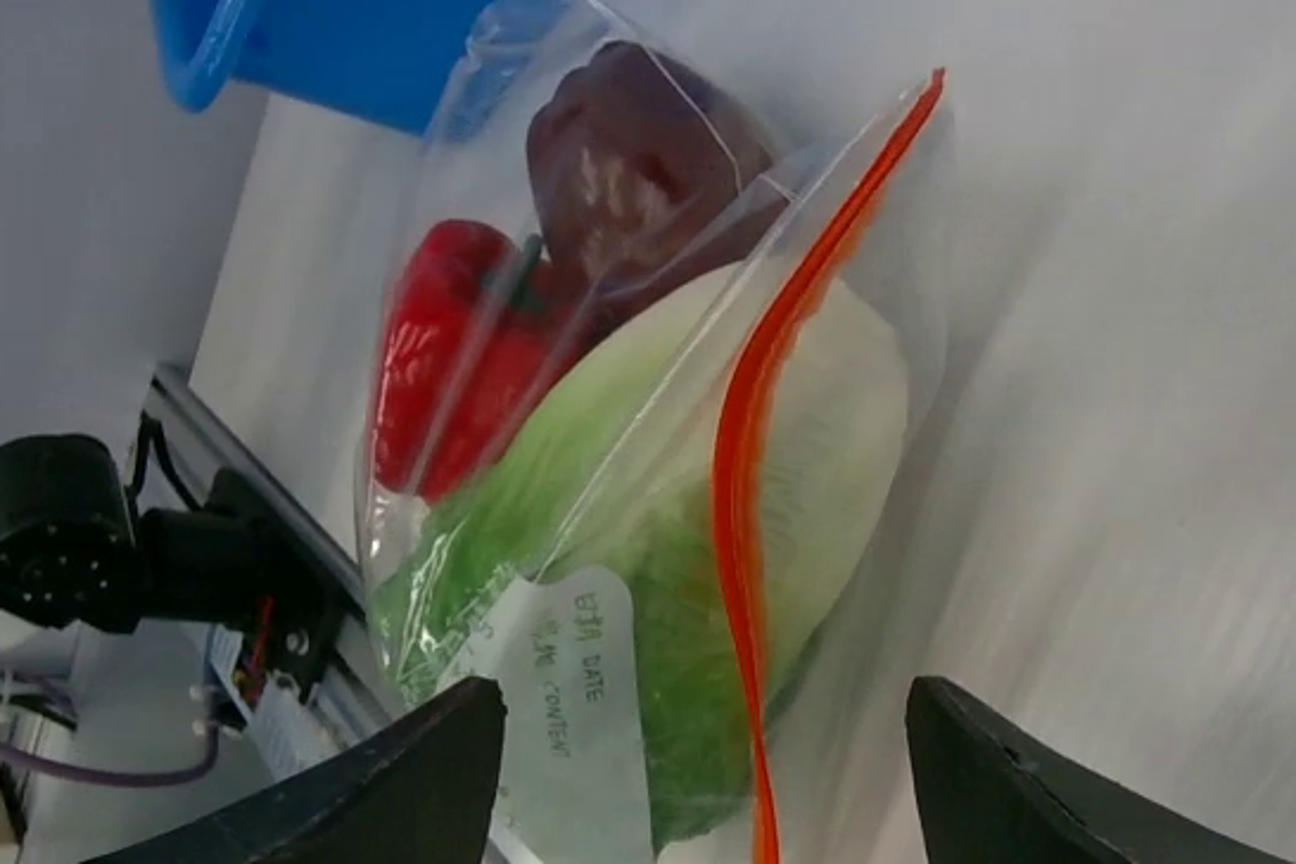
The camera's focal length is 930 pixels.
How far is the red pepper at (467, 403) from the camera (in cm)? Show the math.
Real span ≈ 8.0 cm
Endpoints: (444, 494), (510, 243)
Apparent span = √((510 - 444)² + (494 - 243)²) = 260 px
Depth = focal length · real span / apparent span = 930 · 8.0 / 260 = 28.6 cm
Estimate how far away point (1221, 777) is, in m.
0.209
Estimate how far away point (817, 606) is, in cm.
23.6
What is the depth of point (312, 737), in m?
0.492
